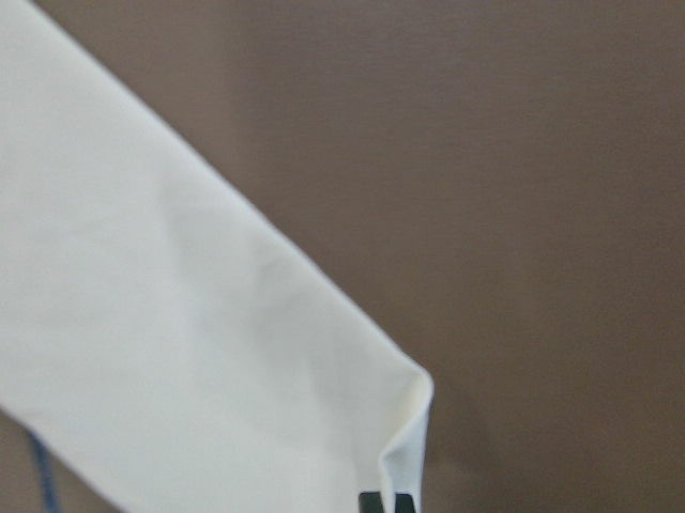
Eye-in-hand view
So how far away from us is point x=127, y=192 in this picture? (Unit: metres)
Roughly 0.198 metres.

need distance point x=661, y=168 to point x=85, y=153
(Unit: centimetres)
Roughly 21.1 centimetres.

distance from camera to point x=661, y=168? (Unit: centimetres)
Roughly 16.1 centimetres.

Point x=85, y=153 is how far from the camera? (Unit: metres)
Roughly 0.199 metres.

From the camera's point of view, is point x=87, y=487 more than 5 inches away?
Yes.

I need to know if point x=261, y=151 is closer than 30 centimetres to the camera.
Yes.

